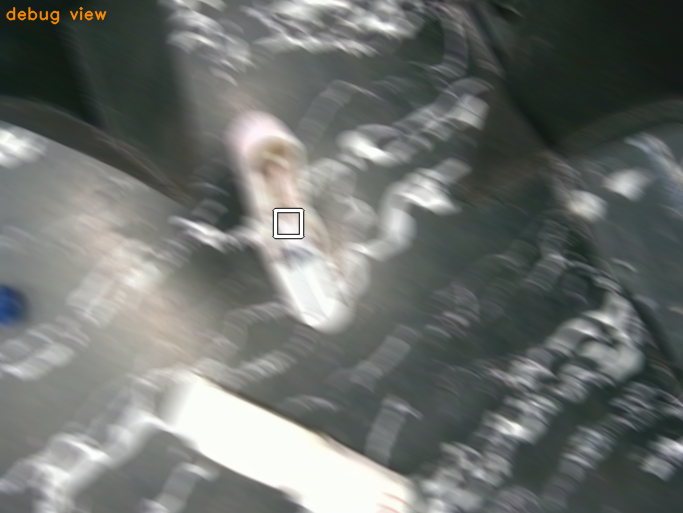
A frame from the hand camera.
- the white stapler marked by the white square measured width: 2.9 cm
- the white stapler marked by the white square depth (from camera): 22.6 cm
